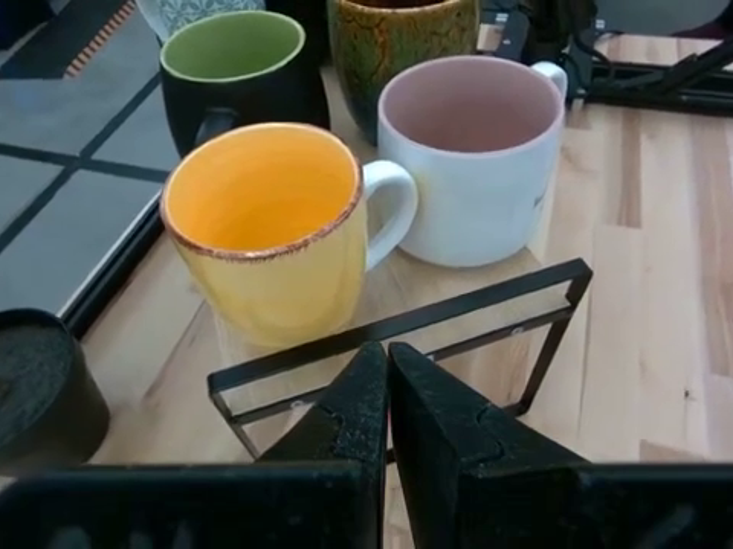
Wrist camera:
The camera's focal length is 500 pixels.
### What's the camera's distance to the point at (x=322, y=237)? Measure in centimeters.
about 19.0 cm

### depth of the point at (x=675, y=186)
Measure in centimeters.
about 57.1 cm

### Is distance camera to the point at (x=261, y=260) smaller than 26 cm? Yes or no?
yes

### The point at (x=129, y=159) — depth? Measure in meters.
about 2.277 m

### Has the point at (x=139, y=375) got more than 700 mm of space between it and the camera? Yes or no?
no

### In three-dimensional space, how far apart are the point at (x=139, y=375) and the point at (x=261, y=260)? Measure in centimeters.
about 33.7 cm

